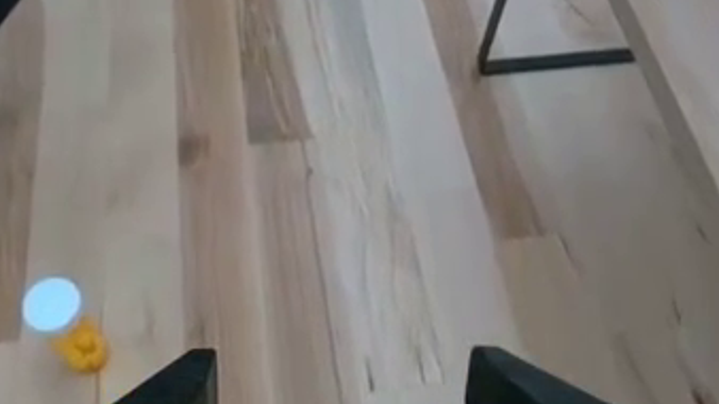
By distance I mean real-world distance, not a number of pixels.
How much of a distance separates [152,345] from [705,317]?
292 mm

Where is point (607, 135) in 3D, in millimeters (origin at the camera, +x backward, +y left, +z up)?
(-449, -150, 40)

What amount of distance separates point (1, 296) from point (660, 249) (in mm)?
367

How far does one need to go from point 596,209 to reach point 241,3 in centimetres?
27.6

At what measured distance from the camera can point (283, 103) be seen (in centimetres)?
44.7

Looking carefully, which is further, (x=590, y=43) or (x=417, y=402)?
(x=590, y=43)

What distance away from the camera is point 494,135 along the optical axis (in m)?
0.44

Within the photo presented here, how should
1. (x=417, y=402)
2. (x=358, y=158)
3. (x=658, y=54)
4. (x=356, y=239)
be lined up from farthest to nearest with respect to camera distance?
(x=358, y=158) → (x=356, y=239) → (x=417, y=402) → (x=658, y=54)

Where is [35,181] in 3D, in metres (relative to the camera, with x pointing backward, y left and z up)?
(-0.400, 0.196, 0.013)

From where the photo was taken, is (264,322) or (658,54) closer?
(658,54)

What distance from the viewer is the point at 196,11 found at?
19.26 inches

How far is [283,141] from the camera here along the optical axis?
16.93 inches

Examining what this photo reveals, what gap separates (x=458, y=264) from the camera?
390mm

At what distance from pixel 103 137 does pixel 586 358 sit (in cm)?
30.8

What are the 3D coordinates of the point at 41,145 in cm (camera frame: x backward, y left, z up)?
(-41.5, 19.9, 3.6)

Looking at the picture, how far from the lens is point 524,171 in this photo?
0.43m

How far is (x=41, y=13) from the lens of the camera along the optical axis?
47.9cm

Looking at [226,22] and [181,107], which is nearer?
[181,107]

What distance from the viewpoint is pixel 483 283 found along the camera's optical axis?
0.38 metres

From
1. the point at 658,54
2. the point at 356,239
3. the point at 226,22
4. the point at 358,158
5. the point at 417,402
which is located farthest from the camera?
the point at 226,22

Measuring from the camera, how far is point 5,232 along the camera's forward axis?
37.9cm

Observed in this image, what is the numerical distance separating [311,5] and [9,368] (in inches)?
12.35

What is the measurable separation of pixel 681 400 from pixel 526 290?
3.60 inches
